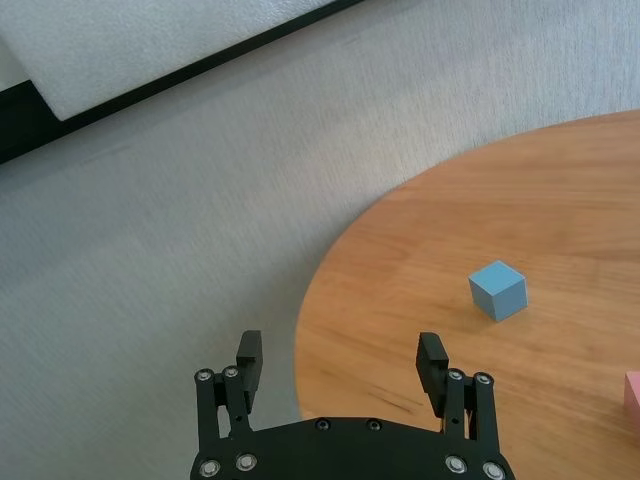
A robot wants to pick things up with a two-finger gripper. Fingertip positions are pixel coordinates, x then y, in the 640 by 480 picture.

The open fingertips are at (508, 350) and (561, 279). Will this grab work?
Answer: No

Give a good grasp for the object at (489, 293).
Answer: [[464, 324], [532, 275]]

